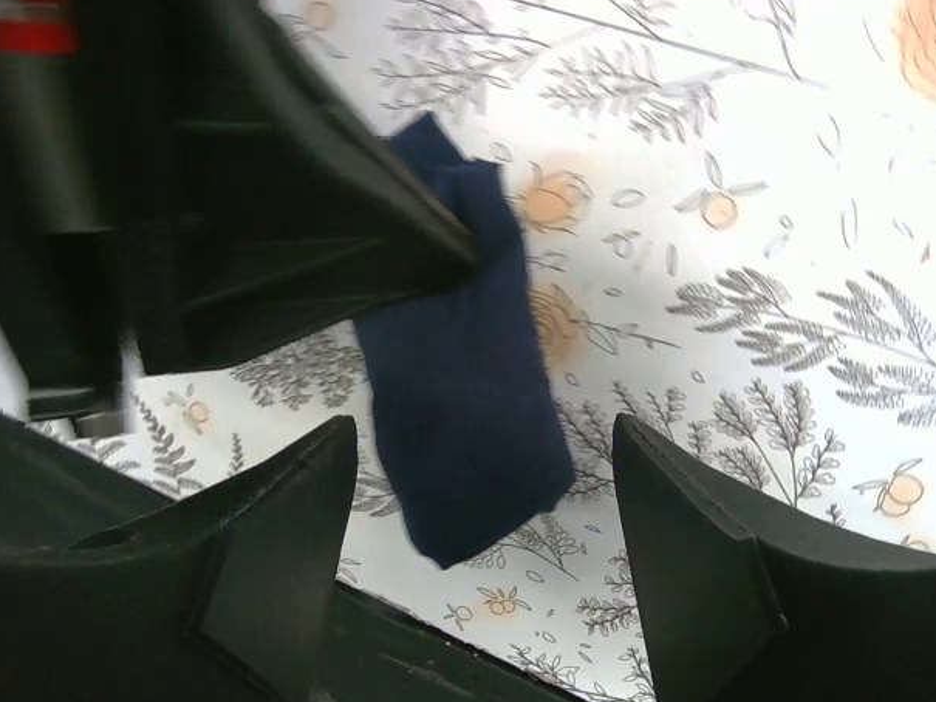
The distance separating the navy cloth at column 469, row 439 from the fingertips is 1.7 centimetres.
